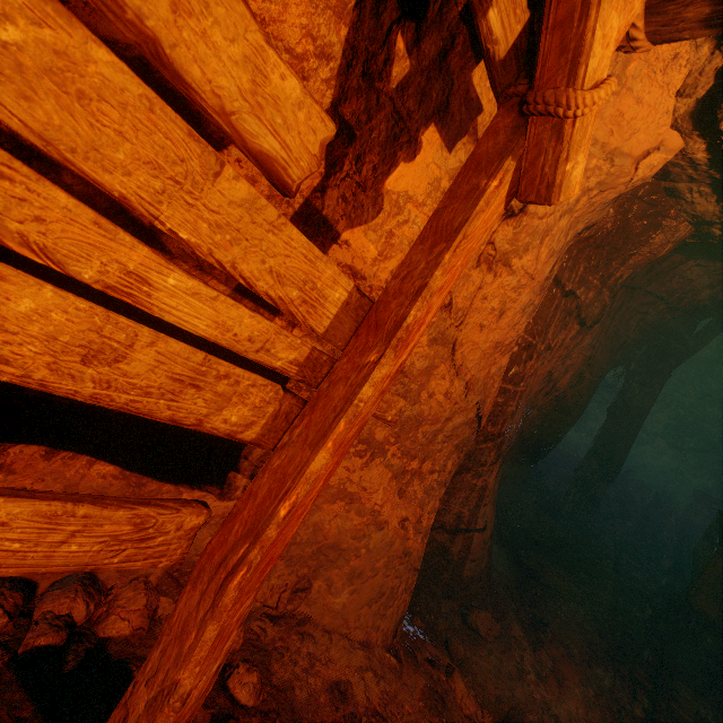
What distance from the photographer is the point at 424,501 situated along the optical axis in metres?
3.03

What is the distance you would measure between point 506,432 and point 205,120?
347cm

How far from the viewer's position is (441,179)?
2037 mm

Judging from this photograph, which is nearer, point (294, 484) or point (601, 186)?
point (294, 484)

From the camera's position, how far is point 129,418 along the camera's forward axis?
5.78 ft

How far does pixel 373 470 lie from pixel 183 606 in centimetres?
156

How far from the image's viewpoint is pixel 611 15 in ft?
3.48

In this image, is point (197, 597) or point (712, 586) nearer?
point (197, 597)

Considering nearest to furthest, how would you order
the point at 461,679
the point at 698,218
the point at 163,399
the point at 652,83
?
the point at 163,399
the point at 652,83
the point at 461,679
the point at 698,218

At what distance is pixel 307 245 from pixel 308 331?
90 cm

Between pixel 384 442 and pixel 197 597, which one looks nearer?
pixel 197 597

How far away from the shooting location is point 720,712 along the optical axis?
11.9ft

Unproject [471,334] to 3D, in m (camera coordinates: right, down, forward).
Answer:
(0.87, -0.21, 2.84)

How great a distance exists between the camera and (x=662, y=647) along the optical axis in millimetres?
4172

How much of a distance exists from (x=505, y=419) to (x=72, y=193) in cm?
349

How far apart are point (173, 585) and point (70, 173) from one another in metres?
2.11

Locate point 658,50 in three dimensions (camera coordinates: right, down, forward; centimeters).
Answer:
(178, -187, 218)

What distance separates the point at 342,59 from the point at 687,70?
2.29 metres

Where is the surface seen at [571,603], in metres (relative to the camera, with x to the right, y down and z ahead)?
(2.59, 3.00, 4.47)

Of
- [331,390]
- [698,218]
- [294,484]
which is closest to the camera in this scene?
[294,484]

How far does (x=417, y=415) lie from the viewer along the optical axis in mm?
2797

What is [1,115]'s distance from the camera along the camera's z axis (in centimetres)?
68

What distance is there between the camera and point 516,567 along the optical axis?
482 centimetres
